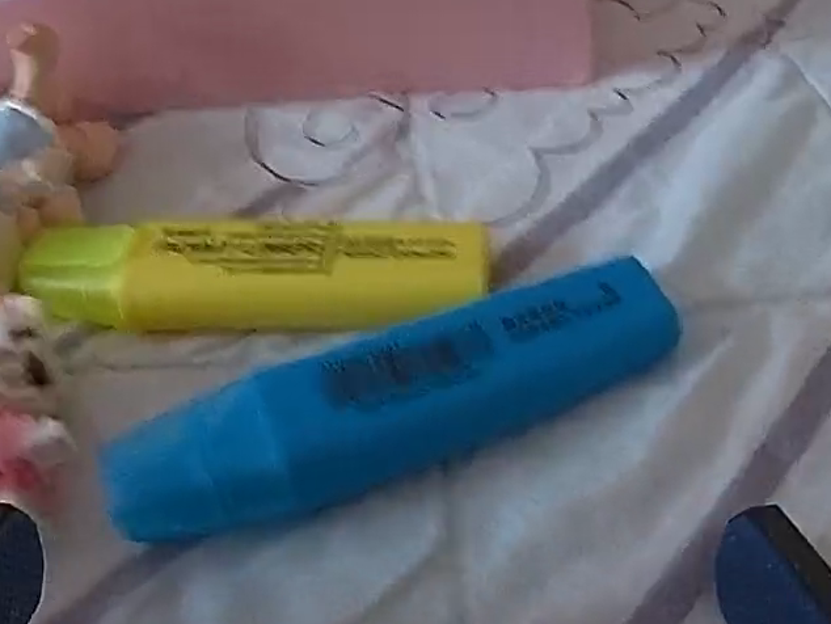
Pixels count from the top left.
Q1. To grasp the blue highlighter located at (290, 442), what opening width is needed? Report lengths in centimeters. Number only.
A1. 2.4

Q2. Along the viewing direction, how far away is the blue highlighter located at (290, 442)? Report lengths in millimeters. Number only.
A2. 127

